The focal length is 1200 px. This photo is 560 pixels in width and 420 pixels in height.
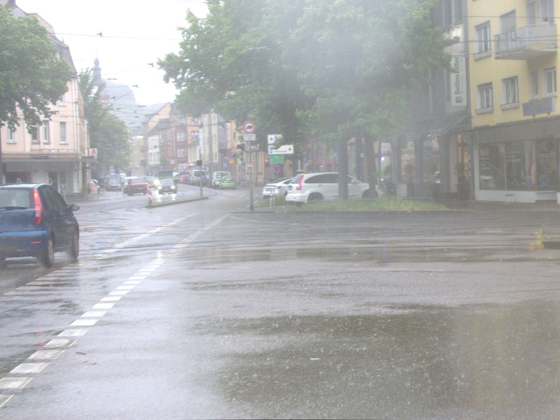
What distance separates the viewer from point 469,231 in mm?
31518

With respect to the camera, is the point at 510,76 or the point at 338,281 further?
the point at 510,76

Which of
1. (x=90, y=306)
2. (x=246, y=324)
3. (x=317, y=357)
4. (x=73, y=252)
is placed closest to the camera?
(x=317, y=357)

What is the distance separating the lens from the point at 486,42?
183 feet

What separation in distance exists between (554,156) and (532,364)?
39.9 m

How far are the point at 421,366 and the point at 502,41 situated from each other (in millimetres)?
45262

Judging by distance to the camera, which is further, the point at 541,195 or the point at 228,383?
the point at 541,195

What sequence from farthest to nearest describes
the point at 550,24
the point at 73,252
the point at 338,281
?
the point at 550,24
the point at 73,252
the point at 338,281

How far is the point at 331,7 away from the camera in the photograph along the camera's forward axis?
47251 mm

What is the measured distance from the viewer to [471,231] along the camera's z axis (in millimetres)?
31699

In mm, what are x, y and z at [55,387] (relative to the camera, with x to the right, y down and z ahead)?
(-1705, 1334, 9098)

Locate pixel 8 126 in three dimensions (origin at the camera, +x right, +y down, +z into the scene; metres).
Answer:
(-17.98, -5.51, 79.48)

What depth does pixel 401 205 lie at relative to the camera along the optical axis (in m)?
48.7

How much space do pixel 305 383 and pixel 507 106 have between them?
4541 centimetres

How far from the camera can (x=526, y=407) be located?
8.19 m

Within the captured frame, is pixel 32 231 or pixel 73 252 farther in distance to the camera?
pixel 73 252

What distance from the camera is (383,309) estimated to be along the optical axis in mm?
13970

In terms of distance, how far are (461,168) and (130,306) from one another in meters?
48.8

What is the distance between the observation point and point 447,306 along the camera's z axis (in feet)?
45.9

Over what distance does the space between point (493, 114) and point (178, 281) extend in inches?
1557

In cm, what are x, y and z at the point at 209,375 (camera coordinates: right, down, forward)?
(-56, 132, 964)

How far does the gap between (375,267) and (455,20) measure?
142ft

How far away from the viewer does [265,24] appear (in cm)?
5895
